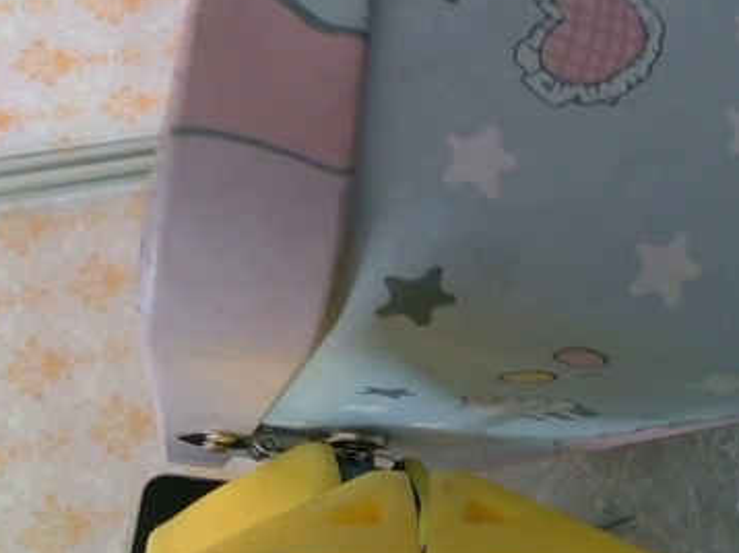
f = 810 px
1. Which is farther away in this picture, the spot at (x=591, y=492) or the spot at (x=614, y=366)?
the spot at (x=591, y=492)
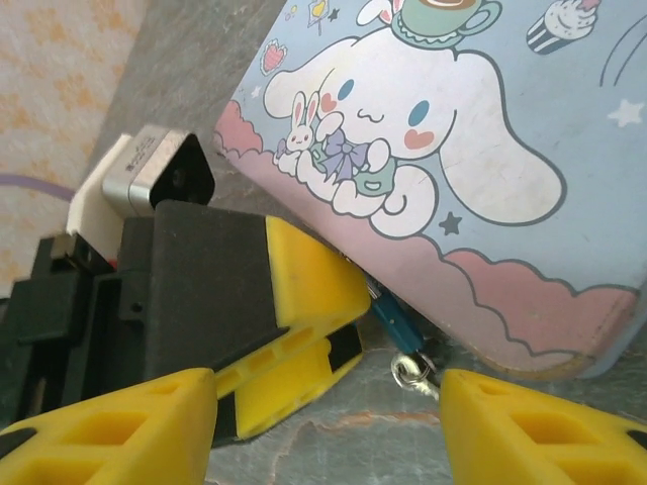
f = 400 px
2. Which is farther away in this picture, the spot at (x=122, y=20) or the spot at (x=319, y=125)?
the spot at (x=122, y=20)
